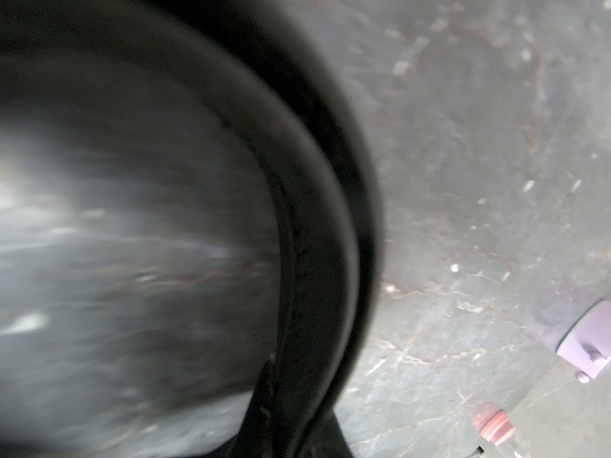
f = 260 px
How far does the camera sit from pixel (x=521, y=262)?

15.7 cm

how far away is pixel (x=529, y=365) from the camera in this shot

30.7 cm

Are the camera and pixel (x=243, y=264) separated by more than 4 cm? Reply YES or NO.

YES

Say whether pixel (x=509, y=104) is located less than 4 cm from the camera that shot this. Reply YES or NO.

NO

